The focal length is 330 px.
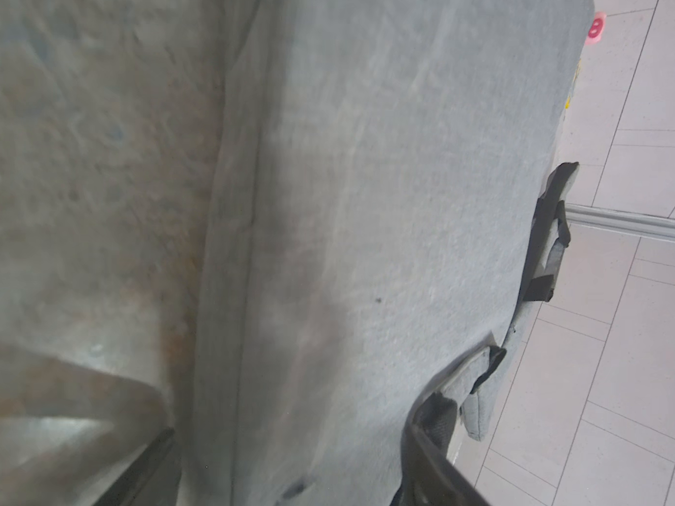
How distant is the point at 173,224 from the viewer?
0.254ft

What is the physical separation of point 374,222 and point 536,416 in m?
0.861

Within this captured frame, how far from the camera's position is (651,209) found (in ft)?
2.635

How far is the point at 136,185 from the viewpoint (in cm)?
6.8

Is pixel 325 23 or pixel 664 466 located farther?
pixel 664 466

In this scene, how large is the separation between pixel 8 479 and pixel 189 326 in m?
0.047

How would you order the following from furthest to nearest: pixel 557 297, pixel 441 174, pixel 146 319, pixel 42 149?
pixel 557 297 > pixel 441 174 > pixel 146 319 > pixel 42 149

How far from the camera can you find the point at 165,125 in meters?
0.069

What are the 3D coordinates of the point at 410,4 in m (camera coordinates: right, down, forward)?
(0.016, -0.053, 0.075)

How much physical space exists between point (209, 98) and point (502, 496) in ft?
3.005

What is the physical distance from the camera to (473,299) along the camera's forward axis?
0.198 m

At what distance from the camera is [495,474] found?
0.757 m

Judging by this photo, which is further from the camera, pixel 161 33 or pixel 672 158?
pixel 672 158

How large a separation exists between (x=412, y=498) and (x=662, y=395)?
887mm

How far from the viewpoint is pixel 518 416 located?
0.779 m

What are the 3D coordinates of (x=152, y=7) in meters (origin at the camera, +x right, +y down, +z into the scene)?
(-0.038, -0.047, 0.061)

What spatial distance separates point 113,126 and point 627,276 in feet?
3.288

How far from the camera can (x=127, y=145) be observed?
0.212 feet

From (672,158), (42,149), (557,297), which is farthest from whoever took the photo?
(557,297)

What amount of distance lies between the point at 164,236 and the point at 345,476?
11.9cm

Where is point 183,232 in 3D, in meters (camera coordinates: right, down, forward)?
(-0.040, -0.005, 0.080)

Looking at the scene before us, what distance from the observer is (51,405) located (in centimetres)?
6.5

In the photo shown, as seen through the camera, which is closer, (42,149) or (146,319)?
(42,149)
